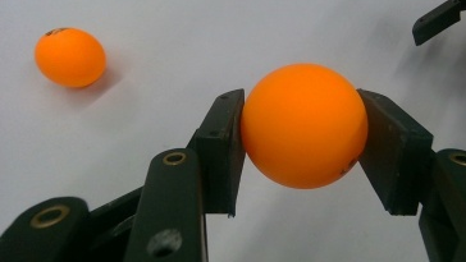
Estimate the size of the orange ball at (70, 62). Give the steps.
Physical size ≈ 3.8 cm
Edges: (70, 28), (70, 86)
Size in the image = 86 − 28 = 58 px
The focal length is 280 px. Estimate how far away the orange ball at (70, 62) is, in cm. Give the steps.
Depth = focal length × physical size / size in the image = 280 × 3.8 / 58 = 18.3 cm
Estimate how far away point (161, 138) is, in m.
0.19
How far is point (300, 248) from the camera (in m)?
0.17
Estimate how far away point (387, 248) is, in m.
0.18
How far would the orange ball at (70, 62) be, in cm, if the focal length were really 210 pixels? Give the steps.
Depth = focal length × physical size / size in the image = 210 × 3.8 / 58 = 13.8 cm
